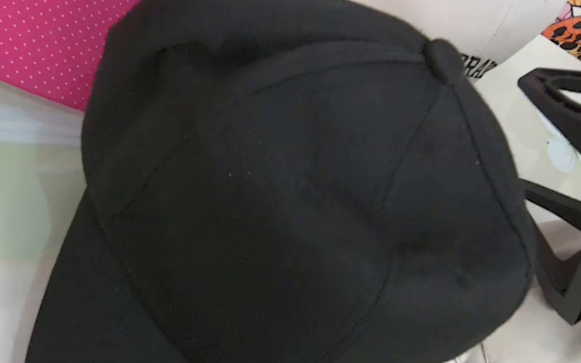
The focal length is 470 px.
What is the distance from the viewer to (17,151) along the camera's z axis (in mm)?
213

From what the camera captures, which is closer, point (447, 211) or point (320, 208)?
point (320, 208)

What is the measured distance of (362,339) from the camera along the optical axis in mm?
154

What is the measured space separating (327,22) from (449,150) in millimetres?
60

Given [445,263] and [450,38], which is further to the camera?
[450,38]

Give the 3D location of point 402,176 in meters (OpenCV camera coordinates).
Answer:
(0.037, -0.001, 0.168)

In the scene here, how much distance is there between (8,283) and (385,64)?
6.81 inches

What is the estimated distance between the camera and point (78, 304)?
6.86 inches

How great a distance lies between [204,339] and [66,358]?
5.3 centimetres

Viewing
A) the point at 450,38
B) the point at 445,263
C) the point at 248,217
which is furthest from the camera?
the point at 450,38

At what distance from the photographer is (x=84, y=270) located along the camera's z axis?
0.585 feet

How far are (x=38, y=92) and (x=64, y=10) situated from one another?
4.0 centimetres

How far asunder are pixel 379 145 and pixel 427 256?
37 mm

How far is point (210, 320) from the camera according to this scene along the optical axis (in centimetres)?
16.4

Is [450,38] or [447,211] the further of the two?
[450,38]

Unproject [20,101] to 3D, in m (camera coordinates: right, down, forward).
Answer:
(-0.133, -0.037, 0.222)

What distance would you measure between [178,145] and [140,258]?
0.167 ft

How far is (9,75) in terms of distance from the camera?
0.201 metres

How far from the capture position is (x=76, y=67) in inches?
8.54

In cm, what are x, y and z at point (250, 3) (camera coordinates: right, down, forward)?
(-1.4, -5.2, 15.3)

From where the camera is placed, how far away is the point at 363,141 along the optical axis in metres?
0.158

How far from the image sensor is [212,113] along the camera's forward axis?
0.464 feet

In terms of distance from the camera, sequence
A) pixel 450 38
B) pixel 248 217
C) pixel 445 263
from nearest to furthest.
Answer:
pixel 248 217 → pixel 445 263 → pixel 450 38
